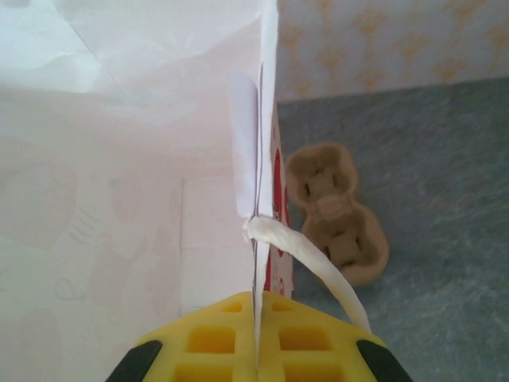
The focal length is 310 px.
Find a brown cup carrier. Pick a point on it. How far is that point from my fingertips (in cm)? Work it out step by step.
Where the fingertips would meet: pixel (258, 305), depth ~ 9.3 cm
Brown cup carrier: pixel (342, 227), depth ~ 45.8 cm
Ahead = object depth - fingertip depth = 45.8 - 9.3 = 36.5 cm
Right of the fingertips ~ 12.4 cm
Down from the fingertips ~ 2.2 cm
Distance = sqrt(ahead**2 + right**2 + down**2) = sqrt(36.5**2 + 12.4**2 + 2.2**2) = 38.6 cm
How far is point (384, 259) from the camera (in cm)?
39.8
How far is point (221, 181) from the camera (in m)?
0.337
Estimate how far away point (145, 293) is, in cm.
26.8
